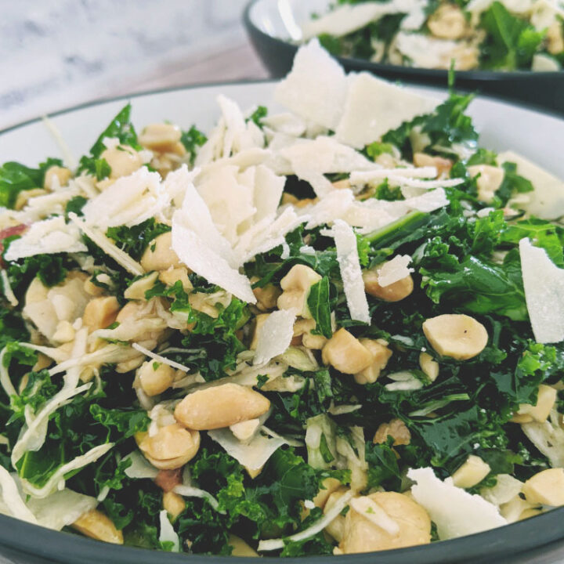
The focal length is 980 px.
[request] depth from camera for the shredded cheese at pixel column 351, row 271
In m, please.
[reply] 0.178
[request] The shredded kale at pixel column 99, row 146 nearer to the lens than the roasted peanut at pixel column 220, row 406? (Y/N)
[reply] N
[request] How far into the scene is point column 468, row 329, counting from the camera? In m, please.
[reply] 0.174
[request] In this picture, how far from the camera is the dark green kale at pixel column 136, row 236? In m, please.
[reply] 0.190
[request] Work out how far the shredded cheese at pixel column 351, row 271 is from the dark green kale at pixel column 136, row 236. In m, please.
[reply] 0.043
[request] Who's farther from the camera here, point column 156, row 403 or point column 422, row 44?
[reply] point column 422, row 44
[request] How far into the scene is point column 374, row 420, counting from the camera? In m, please.
[reply] 0.179
